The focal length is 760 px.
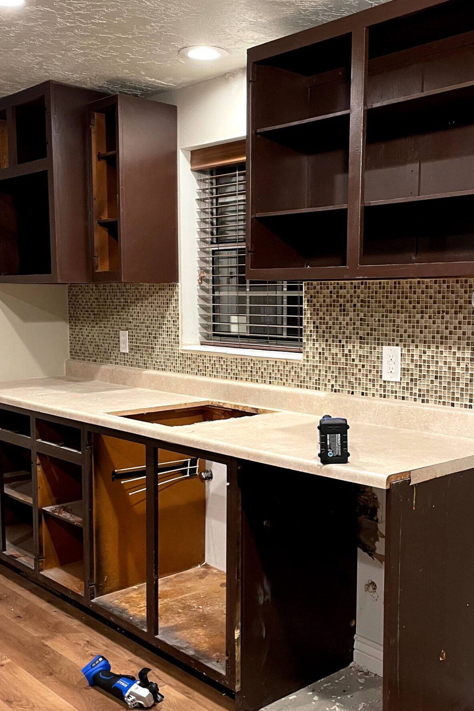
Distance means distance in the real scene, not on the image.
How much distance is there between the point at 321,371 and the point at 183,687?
1297 millimetres

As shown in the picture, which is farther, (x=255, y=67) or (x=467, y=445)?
(x=255, y=67)

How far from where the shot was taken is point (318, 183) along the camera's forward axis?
2.95 meters

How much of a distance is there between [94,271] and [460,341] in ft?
6.05

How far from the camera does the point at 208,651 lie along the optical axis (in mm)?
2673

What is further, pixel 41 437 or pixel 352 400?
pixel 41 437

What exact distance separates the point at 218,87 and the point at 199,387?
1351 millimetres

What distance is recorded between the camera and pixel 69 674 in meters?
2.78

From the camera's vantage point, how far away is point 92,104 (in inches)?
141

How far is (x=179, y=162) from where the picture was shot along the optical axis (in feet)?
12.1

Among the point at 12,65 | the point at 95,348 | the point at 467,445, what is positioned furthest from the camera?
the point at 95,348

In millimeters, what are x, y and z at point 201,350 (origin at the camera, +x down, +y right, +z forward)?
(-20, -167, 3642)

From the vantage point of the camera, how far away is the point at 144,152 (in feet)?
11.6

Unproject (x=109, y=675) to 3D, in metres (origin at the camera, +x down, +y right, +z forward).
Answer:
(1.13, -0.45, 2.64)

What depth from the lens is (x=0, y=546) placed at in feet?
12.4

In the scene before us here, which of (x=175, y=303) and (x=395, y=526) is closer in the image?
(x=395, y=526)

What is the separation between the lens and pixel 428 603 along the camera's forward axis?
209cm

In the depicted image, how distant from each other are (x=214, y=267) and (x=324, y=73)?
1.16 meters

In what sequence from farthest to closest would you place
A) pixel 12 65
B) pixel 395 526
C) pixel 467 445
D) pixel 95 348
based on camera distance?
pixel 95 348, pixel 12 65, pixel 467 445, pixel 395 526

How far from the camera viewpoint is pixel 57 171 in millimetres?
3530

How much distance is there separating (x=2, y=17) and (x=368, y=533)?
7.40 feet

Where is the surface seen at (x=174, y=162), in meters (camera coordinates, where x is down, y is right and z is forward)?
(-0.92, -0.29, 3.67)

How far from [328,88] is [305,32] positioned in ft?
1.05
